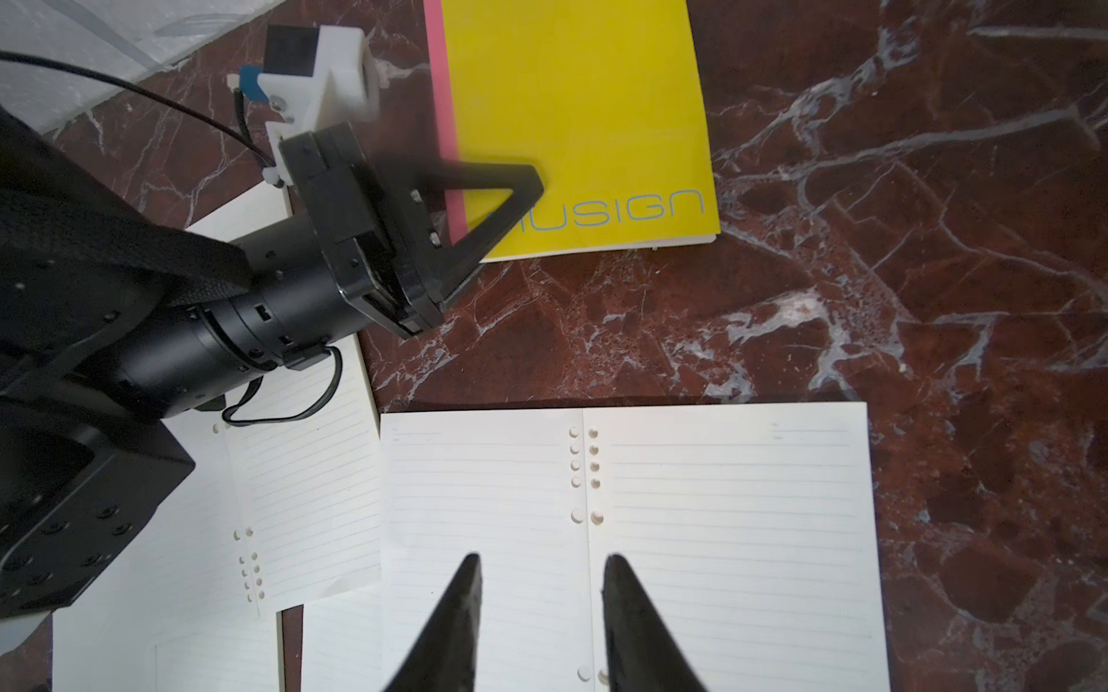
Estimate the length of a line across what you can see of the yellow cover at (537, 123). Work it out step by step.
Actual size ≈ 14.4 cm
Endpoints: (439, 134), (703, 106)
Size in pixels = √((703 − 439)² + (134 − 106)²) = 265 px
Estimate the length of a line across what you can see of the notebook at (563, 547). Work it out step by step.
Actual size ≈ 30.4 cm
Endpoints: (382, 547), (876, 547)
Size in pixels = 876 − 382 = 494 px
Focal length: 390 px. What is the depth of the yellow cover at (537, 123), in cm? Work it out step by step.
Distance = focal length × actual size ÷ size in pixels = 390 × 14.4 ÷ 265 = 21.2 cm
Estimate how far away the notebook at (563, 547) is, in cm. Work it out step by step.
Distance = focal length × actual size ÷ size in pixels = 390 × 30.4 ÷ 494 = 24.0 cm
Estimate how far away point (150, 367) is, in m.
0.158
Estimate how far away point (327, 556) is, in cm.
30.3
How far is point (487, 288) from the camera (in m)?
0.278
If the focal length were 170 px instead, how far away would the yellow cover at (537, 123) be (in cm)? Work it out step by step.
Distance = focal length × actual size ÷ size in pixels = 170 × 14.4 ÷ 265 = 9.2 cm
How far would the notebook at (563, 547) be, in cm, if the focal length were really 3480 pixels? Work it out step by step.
Distance = focal length × actual size ÷ size in pixels = 3480 × 30.4 ÷ 494 = 214.2 cm
